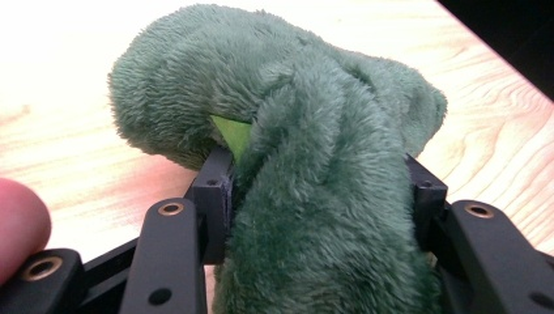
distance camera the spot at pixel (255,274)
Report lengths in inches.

Around 2.9 in

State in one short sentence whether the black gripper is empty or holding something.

The gripper is holding something.

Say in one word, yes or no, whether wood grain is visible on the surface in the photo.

Yes

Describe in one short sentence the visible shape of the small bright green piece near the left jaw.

The visible part is roughly triangular.

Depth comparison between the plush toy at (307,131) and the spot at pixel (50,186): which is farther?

The spot at pixel (50,186)

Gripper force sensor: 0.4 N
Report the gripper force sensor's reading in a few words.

0.4 N

